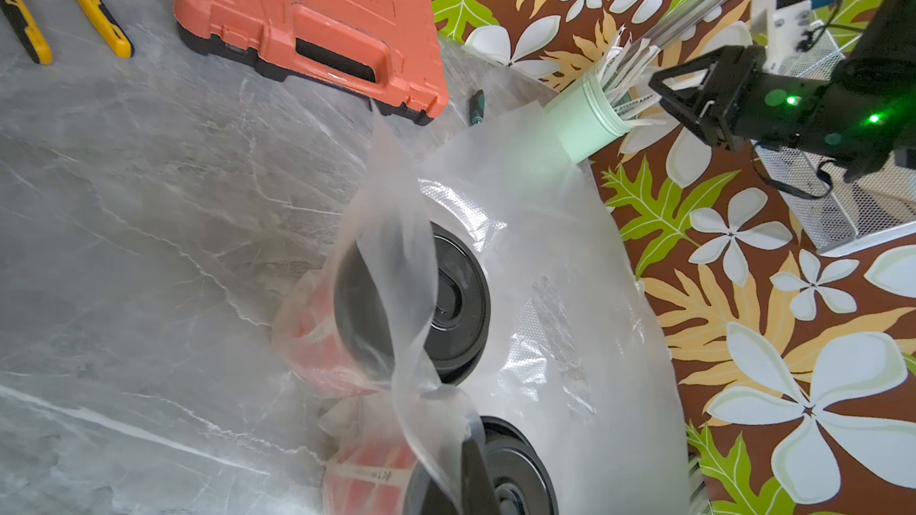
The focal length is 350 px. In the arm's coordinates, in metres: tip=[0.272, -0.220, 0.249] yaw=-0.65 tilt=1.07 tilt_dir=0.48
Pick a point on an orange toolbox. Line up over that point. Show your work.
Orange toolbox: at (332, 19)
Going straight down, the gripper lands at: (266, 450)
Offset right in the picture ~ -0.032 m (measured in the arm's xy plane; from this camera angle, the point appears right of the landing spot)
Offset up in the picture ~ 0.365 m
Picture right, in the arm's axes = (cos(yaw), sin(yaw)) = (cos(-0.65), sin(-0.65)) = (0.796, -0.605)
Picture up, in the arm's axes = (-sin(yaw), cos(yaw)) = (0.605, 0.796)
Move = offset right * picture right + offset up * picture up = -0.032 * (0.796, -0.605) + 0.365 * (0.605, 0.796) = (0.195, 0.310) m
Goal = tip + move = (0.272, -0.220) + (0.195, 0.310) = (0.467, 0.090) m
Length of the move = sqrt(0.195**2 + 0.310**2) = 0.366 m
Lined up before moving (within 0.02 m)? 0.366 >= 0.02, so no
